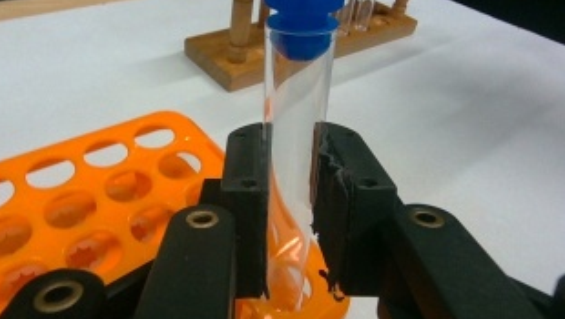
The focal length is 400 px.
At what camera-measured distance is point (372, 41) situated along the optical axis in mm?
384

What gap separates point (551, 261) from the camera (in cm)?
22.4

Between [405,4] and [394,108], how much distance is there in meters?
0.163

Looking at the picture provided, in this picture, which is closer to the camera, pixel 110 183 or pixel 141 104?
pixel 110 183

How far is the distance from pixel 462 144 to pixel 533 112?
10.1 centimetres

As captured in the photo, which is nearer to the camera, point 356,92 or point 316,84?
point 316,84

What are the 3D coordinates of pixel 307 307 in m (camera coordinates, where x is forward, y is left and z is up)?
(0.125, -0.007, -0.046)

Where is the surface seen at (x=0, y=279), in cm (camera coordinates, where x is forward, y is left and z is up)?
(11.6, 8.7, -3.7)

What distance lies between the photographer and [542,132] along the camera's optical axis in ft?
1.053

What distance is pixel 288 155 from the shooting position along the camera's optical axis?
0.077 meters

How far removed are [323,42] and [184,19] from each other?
35.1 centimetres

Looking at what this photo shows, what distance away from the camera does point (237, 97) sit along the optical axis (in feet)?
0.957

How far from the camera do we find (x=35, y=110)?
0.807 ft

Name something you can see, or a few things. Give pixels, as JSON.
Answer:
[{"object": "clear tube", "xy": [299, 152]}]

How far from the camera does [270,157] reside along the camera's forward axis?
0.259 feet

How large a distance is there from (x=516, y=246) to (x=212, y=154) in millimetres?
176

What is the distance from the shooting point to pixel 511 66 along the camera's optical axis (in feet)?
1.328

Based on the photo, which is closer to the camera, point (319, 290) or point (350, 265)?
point (350, 265)
